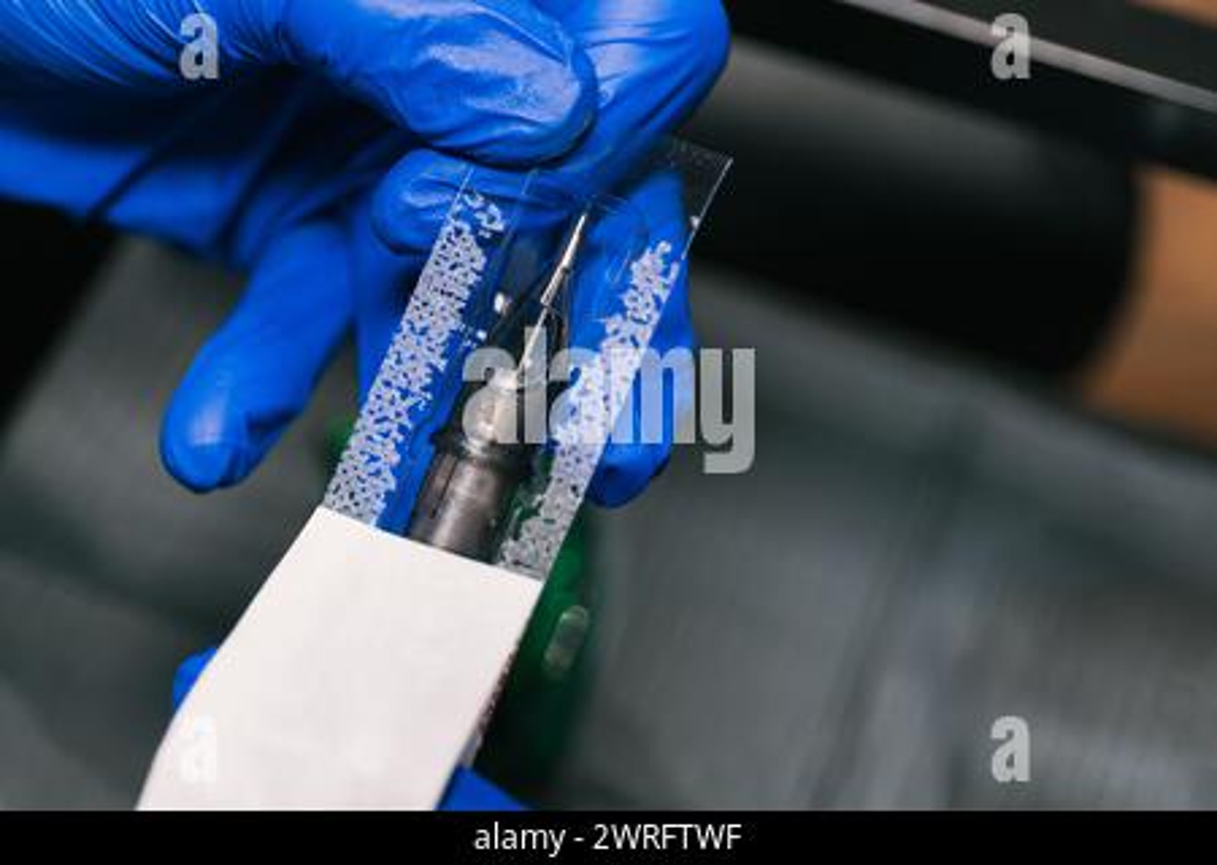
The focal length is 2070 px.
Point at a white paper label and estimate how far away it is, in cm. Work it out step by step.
Location: (347, 679)
Opposite edges: (141, 806), (515, 574)
Size in pixels = √((515 - 141)² + (806 - 574)²) = 440 px
Real size ≈ 6.2 cm
Depth = focal length · real size / size in pixels = 2070 · 6.2 / 440 = 29.2 cm
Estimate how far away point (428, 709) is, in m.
0.292
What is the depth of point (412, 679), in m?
0.292
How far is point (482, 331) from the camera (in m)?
0.327
